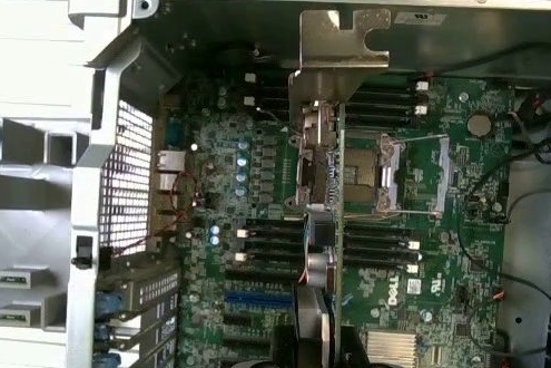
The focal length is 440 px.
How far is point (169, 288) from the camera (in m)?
0.37
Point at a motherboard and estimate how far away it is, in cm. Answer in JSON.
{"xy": [416, 191], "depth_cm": 38.4}
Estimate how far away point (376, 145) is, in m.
0.39
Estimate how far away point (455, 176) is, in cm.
38.0
